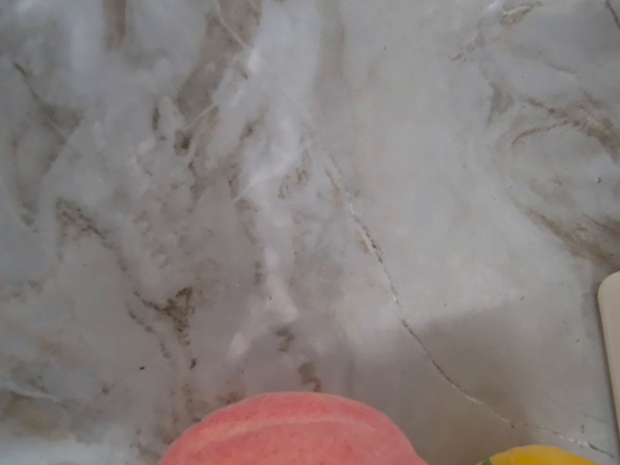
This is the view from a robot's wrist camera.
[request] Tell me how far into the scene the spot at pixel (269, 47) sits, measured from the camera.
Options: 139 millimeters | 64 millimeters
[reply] 139 millimeters
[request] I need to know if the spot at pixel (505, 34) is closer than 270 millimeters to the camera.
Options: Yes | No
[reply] Yes
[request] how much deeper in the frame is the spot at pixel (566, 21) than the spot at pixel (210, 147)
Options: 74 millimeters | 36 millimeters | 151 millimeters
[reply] 36 millimeters
